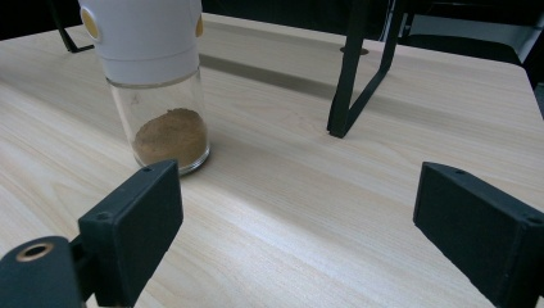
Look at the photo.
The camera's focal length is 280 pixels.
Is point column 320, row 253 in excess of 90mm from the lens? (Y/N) Y
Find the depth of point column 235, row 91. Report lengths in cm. ~42.6cm
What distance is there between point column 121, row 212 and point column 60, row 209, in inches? ~9.4in
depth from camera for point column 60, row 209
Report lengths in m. ~0.244m
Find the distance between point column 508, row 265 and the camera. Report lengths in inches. ~2.6in
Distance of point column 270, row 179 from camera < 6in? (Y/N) N
